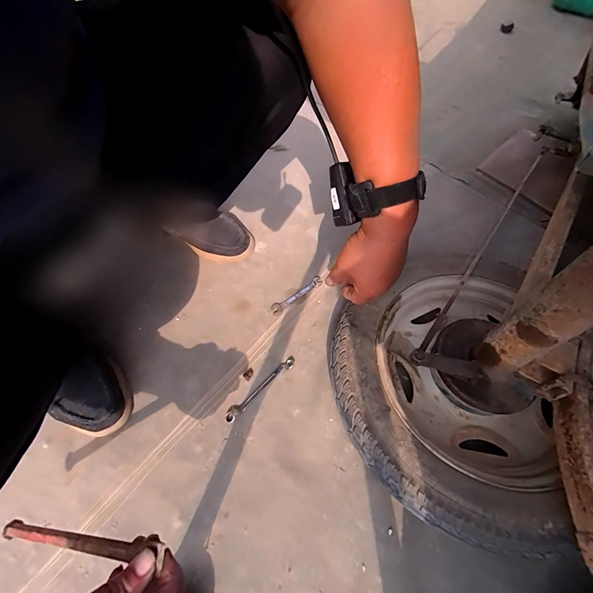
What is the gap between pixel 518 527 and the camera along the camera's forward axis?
0.337 meters

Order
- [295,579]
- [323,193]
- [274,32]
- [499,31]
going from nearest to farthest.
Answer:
[274,32], [295,579], [323,193], [499,31]

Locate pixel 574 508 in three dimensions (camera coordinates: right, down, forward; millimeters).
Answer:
(288, 219, 309)

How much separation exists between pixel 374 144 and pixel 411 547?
1.682ft

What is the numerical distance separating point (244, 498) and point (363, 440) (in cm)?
19.5

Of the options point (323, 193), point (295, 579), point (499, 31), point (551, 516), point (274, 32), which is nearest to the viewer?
point (274, 32)

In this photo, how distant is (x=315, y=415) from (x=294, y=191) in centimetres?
49.5

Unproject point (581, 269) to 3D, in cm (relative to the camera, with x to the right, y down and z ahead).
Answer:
(25.5, -2.4, 26.7)

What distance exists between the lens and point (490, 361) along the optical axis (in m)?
0.401

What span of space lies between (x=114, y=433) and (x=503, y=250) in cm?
83.6

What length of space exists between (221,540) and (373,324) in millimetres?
372

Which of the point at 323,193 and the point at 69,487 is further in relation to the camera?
the point at 323,193

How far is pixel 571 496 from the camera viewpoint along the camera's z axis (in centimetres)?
31.4

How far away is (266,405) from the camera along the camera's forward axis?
493mm

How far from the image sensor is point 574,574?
41.7 cm

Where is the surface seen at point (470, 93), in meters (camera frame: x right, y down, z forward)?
(0.535, -0.626, 0.918)

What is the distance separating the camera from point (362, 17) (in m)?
0.209

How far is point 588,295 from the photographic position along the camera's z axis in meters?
0.264

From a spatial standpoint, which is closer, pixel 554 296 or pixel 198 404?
pixel 554 296

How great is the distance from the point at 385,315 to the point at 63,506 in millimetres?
546

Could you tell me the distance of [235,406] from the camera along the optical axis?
486mm

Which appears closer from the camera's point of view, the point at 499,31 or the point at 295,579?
the point at 295,579

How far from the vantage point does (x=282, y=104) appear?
318 mm
